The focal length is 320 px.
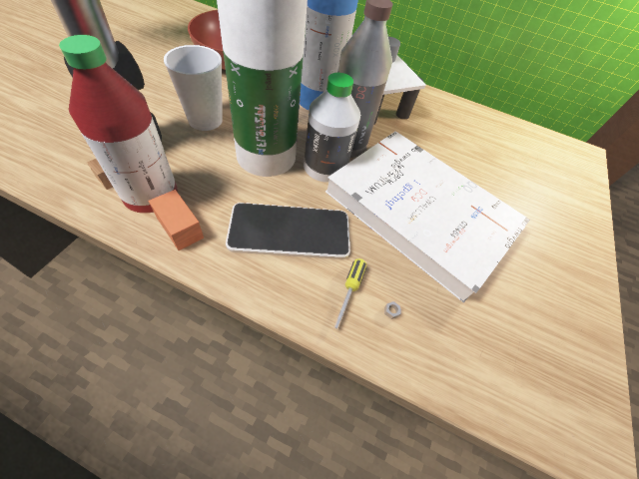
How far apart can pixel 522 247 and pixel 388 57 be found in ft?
1.01

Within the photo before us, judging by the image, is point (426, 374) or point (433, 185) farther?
point (433, 185)

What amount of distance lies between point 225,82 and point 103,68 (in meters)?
0.32

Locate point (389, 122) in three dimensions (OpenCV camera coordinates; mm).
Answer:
(124, -206, 569)

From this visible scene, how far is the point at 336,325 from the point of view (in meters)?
0.34

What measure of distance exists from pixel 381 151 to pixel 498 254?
0.699 ft

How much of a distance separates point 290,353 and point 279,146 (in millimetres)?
812

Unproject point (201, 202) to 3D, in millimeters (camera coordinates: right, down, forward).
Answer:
(-155, -49, 424)

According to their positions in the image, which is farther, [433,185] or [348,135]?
[433,185]

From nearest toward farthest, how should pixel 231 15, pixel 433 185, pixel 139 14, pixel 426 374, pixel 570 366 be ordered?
pixel 231 15
pixel 426 374
pixel 570 366
pixel 433 185
pixel 139 14

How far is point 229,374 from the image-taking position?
100.7cm

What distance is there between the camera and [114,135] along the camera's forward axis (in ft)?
1.01

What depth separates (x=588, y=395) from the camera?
344 mm

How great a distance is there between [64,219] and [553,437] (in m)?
0.58

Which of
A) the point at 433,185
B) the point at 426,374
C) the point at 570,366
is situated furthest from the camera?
the point at 433,185

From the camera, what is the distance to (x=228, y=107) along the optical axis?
1.768 ft

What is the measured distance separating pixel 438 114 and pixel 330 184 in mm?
303

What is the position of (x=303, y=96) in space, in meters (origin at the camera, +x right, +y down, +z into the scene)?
(-0.028, -0.242, 0.547)

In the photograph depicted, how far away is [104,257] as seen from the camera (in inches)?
46.15

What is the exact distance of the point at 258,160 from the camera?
0.44m

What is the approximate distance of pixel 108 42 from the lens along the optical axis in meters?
0.35

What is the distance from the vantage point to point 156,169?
0.37 meters

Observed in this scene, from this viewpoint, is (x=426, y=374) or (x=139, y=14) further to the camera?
(x=139, y=14)
